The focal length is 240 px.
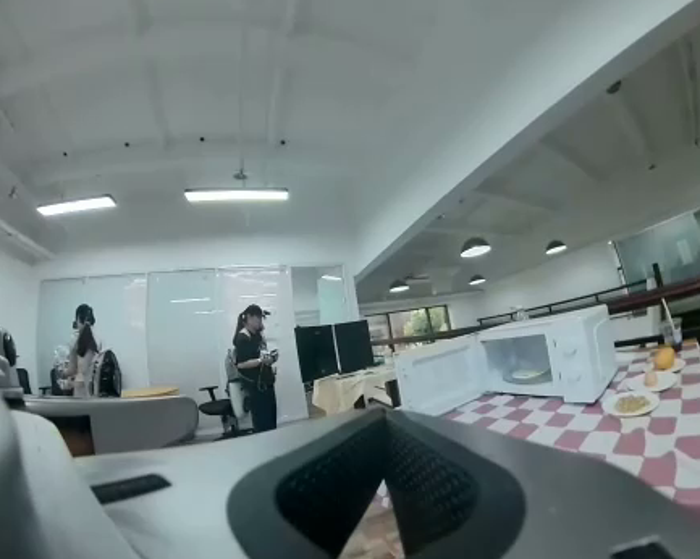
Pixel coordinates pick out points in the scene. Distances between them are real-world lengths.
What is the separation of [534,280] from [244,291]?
544.0 cm

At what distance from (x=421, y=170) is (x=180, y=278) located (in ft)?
11.60

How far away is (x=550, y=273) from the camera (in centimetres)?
391.9

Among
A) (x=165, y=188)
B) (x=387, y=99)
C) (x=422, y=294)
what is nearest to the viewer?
(x=387, y=99)

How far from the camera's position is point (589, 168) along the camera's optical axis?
8.805 feet

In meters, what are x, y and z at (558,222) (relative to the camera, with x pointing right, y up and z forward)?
(4.146, 1.199, 3.789)

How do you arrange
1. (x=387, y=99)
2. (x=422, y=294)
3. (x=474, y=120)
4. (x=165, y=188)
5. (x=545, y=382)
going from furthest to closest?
(x=422, y=294) > (x=165, y=188) > (x=387, y=99) > (x=474, y=120) > (x=545, y=382)

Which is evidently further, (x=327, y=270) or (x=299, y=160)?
(x=327, y=270)

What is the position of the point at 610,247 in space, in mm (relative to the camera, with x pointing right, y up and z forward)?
(4546, 597, 2870)

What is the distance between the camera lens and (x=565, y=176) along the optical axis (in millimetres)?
2982

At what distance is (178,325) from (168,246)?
118.1cm

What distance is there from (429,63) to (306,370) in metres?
3.09

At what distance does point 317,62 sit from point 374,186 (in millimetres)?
1688

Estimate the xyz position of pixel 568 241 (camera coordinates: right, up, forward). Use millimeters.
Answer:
(4241, 783, 3640)

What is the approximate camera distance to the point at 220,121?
239.4 cm

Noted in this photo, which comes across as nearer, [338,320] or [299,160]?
[299,160]

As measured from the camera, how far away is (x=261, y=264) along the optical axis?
143.64 inches

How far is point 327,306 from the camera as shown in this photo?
397.3 cm

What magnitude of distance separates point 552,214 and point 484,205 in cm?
180.0

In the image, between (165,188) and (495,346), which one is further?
(165,188)

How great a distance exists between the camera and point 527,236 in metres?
4.49

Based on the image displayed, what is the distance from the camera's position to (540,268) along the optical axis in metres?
4.11

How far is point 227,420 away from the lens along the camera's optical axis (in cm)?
239.4
